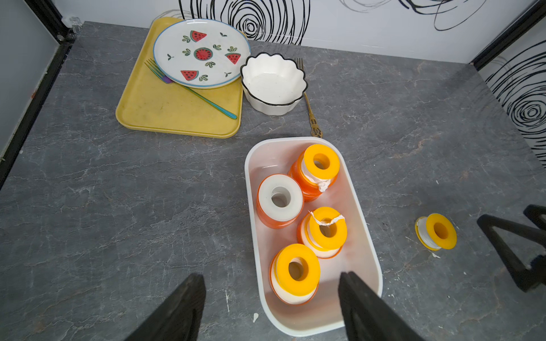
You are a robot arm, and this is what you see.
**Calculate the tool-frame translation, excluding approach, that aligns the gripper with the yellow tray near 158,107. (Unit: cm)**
22 centimeters to the left, then 3 centimeters up

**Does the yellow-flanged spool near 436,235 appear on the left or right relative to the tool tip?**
right

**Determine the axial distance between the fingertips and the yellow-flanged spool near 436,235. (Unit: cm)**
roughly 20 centimeters

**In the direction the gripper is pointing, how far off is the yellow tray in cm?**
roughly 32 centimeters

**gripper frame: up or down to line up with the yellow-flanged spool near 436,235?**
down

